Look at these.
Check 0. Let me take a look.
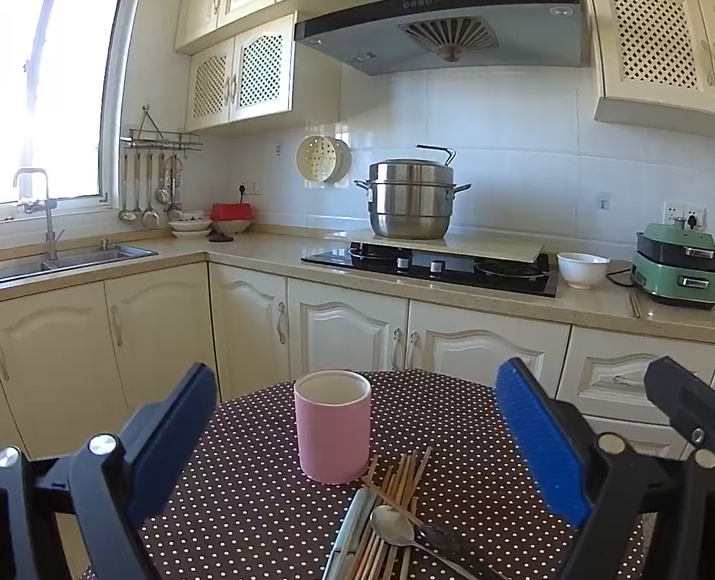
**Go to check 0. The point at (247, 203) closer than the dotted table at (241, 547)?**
No.

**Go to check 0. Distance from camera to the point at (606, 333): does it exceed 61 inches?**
No.

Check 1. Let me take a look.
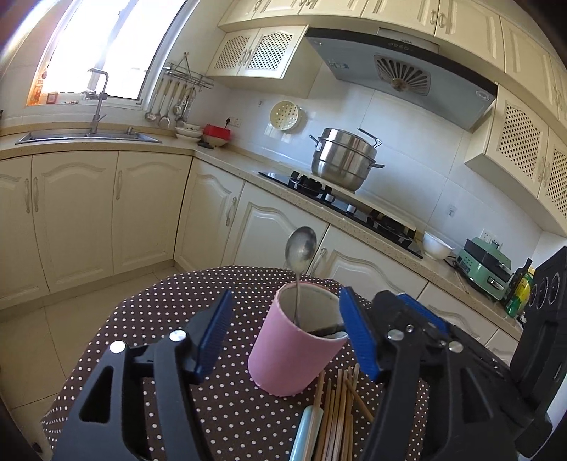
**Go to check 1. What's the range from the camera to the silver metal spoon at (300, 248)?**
8.4 inches.

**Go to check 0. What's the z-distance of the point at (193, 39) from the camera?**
55.1 inches.

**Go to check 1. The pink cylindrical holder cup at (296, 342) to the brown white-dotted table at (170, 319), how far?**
6.7 inches.

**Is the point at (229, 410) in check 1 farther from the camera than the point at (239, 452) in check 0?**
No.

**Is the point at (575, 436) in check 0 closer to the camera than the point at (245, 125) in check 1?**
Yes.

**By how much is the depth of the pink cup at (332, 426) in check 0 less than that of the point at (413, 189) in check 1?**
26.8 inches.

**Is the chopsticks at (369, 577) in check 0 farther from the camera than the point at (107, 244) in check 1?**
No.

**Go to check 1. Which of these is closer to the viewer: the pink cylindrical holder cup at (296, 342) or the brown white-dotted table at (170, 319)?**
The pink cylindrical holder cup.

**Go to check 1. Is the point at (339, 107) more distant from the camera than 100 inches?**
No.

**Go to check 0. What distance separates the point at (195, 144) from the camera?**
69.1 inches.

